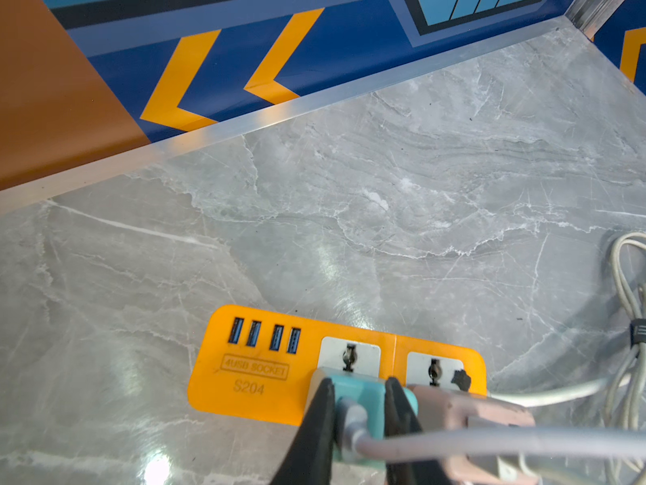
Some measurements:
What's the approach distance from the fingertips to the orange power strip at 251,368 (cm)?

About 3.5 cm along the axis.

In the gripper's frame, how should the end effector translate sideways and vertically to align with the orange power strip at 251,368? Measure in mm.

It's 57 mm left and 33 mm down.

